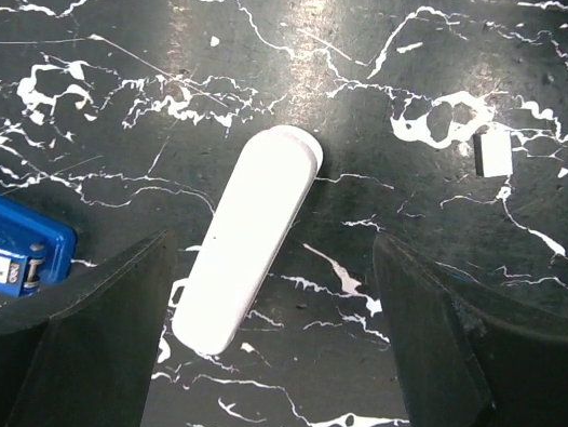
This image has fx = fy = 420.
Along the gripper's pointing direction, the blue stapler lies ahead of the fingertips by 1.0 inches.
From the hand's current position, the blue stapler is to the left.
